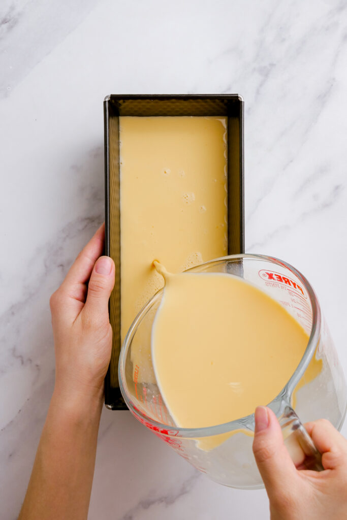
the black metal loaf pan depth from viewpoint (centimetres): 50.2
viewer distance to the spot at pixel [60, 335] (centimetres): 51.1
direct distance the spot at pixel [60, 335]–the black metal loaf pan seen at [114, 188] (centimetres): 14.1
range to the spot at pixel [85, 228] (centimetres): 55.6
